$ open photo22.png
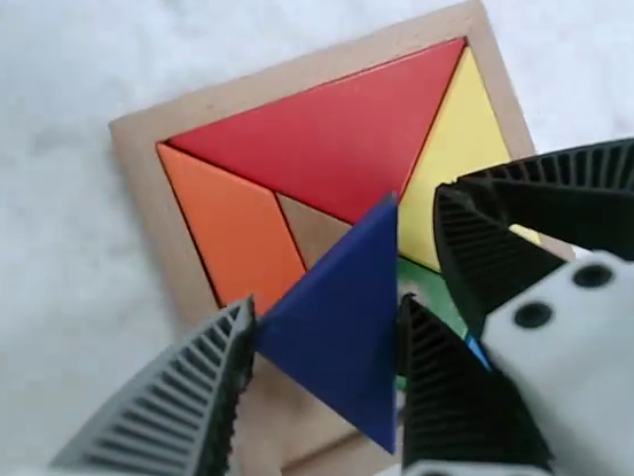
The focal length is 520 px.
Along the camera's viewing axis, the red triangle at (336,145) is 156 millimetres out.
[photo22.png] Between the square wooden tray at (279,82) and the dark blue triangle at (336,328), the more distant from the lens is the square wooden tray.
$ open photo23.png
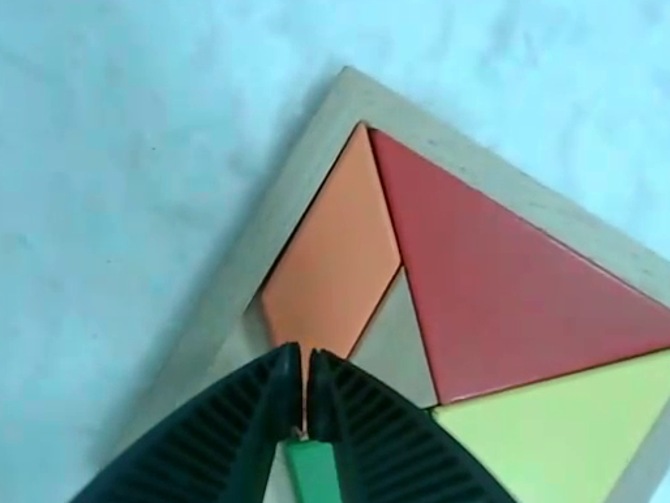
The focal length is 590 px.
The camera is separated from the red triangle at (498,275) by 140 millimetres.
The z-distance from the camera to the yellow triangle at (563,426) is 141 millimetres.
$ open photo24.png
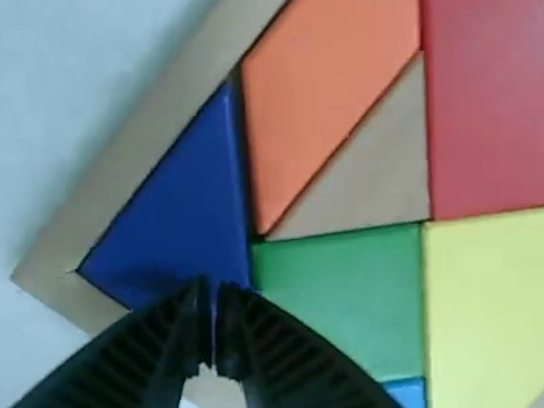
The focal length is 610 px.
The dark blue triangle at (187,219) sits 123 millimetres from the camera.
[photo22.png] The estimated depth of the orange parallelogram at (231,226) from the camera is 150 millimetres.
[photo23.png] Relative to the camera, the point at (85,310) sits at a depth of 139 millimetres.
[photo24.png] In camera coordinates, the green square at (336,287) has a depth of 128 millimetres.
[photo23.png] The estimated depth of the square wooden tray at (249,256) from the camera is 138 millimetres.
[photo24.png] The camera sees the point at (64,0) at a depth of 120 millimetres.
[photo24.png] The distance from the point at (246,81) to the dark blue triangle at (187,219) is 30 millimetres.
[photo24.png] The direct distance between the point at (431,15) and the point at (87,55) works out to 67 millimetres.
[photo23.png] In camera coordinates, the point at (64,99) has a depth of 138 millimetres.
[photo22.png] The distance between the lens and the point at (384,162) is 158 millimetres.
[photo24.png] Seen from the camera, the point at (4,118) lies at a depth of 123 millimetres.
